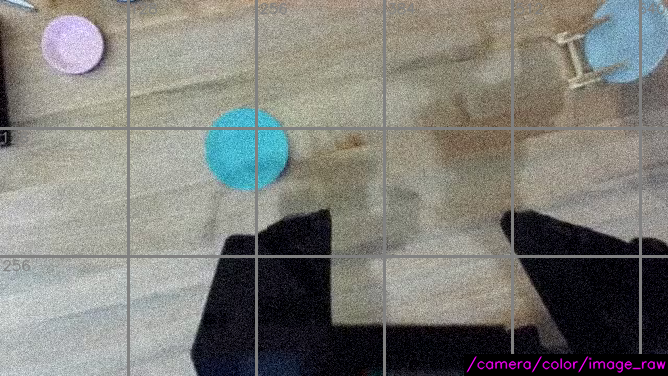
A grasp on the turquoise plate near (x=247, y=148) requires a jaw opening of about 11.9cm.
